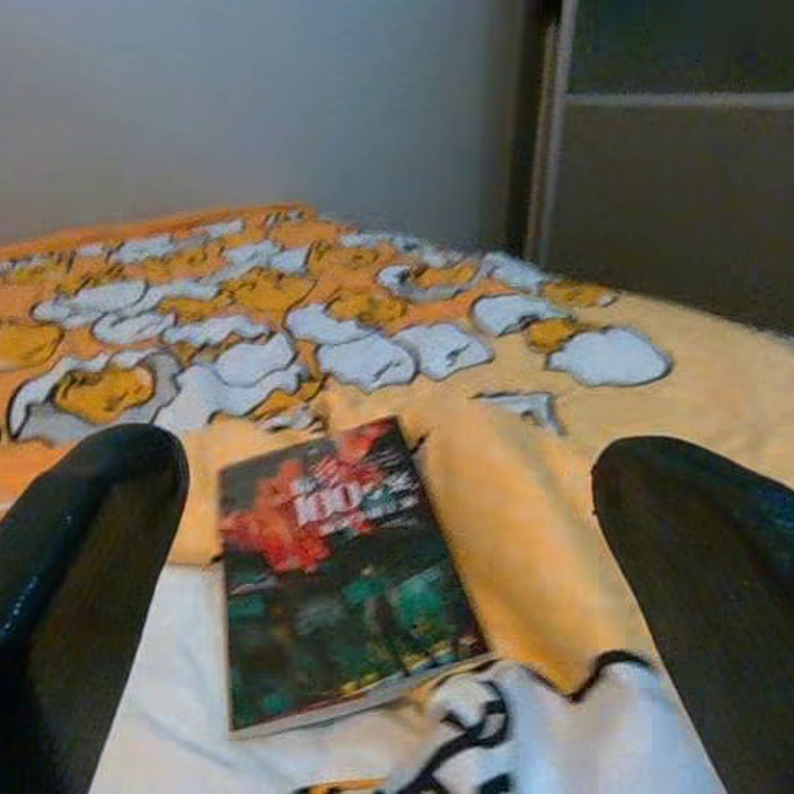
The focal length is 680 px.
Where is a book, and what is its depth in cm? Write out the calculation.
Position in the image: (351, 611)
Edges: (227, 608), (444, 542)
Size in pixels = √((444 − 227)² + (608 − 542)²) = 227 px
Real size ≈ 13.2 cm
Distance from the camera = focal length × real size / size in pixels = 680 × 13.2 / 227 = 39.5 cm
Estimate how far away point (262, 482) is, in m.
0.470
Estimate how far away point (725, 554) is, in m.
0.074
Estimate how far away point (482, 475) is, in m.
0.389
